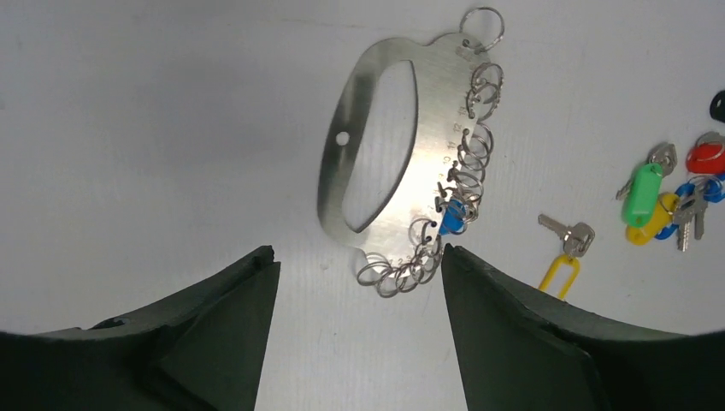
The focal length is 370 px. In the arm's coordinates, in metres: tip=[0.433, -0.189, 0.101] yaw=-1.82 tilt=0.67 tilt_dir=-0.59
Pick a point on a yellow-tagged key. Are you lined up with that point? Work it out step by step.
Yellow-tagged key: at (640, 235)
Where the gripper would land if it went straight down: (330, 205)
Error right in the picture ≈ 0.238 m
Error up in the picture ≈ -0.034 m
Picture right, in the arm's axes = (cos(yaw), sin(yaw)) = (cos(-1.82), sin(-1.82)) = (-0.247, -0.969)
Picture up, in the arm's axes = (-sin(yaw), cos(yaw)) = (0.969, -0.247)
Move = error right · picture right + error up · picture up = 0.238 · (-0.247, -0.969) + (-0.034) · (0.969, -0.247) = (-0.092, -0.222) m
Goal = tip + move = (0.433, -0.189) + (-0.092, -0.222) = (0.341, -0.411) m
Length of the move = √((-0.092)² + (-0.222)²) = 0.240 m
Lined up (within 0.02 m)? 0.240 ≥ 0.02, so no
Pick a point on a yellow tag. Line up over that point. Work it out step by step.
Yellow tag: at (565, 260)
Where the gripper would land if it went straight down: (330, 205)
Error right in the picture ≈ 0.175 m
Error up in the picture ≈ -0.051 m
Picture right, in the arm's axes = (cos(yaw), sin(yaw)) = (cos(-1.82), sin(-1.82)) = (-0.247, -0.969)
Picture up, in the arm's axes = (-sin(yaw), cos(yaw)) = (0.969, -0.247)
Move = error right · picture right + error up · picture up = 0.175 · (-0.247, -0.969) + (-0.051) · (0.969, -0.247) = (-0.093, -0.157) m
Goal = tip + move = (0.433, -0.189) + (-0.093, -0.157) = (0.340, -0.346) m
Length of the move = √((-0.093)² + (-0.157)²) = 0.182 m
Lined up before the move (within 0.02 m)? 0.182 ≥ 0.02, so no
